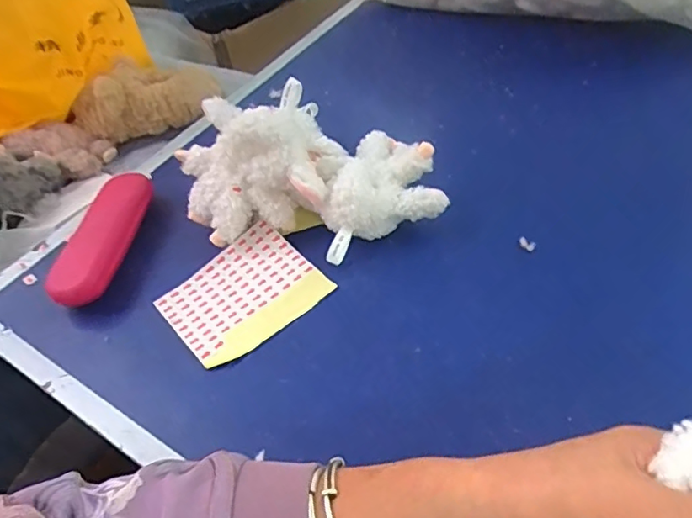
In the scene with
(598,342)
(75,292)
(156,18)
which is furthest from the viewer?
(156,18)

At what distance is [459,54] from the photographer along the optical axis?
686 mm

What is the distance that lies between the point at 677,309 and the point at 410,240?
0.210 m

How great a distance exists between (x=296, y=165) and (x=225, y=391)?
0.191 meters

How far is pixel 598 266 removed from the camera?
1.445 ft

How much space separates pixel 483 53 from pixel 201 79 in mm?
350

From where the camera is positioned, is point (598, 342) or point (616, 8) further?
point (616, 8)

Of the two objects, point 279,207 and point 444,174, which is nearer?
point 279,207

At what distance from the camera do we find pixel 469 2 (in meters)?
0.716

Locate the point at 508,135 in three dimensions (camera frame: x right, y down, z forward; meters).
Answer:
(0.167, -0.126, 0.562)

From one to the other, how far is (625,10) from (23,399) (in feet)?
2.555

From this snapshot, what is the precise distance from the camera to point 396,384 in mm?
393

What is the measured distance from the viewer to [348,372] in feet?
1.314

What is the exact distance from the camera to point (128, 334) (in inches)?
17.54

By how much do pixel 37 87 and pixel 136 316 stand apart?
31.1 centimetres

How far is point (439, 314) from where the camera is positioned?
42.6cm

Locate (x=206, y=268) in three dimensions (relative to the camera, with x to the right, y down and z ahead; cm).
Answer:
(-12.1, 0.8, 47.6)

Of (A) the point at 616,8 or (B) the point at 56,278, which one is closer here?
(B) the point at 56,278

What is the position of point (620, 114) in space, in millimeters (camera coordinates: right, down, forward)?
(284, -150, 569)

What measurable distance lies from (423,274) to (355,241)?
0.066m

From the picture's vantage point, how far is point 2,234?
55.7 centimetres

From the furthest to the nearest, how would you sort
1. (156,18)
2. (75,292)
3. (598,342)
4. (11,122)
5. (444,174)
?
(156,18) > (11,122) > (444,174) > (75,292) > (598,342)

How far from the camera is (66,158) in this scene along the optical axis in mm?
617
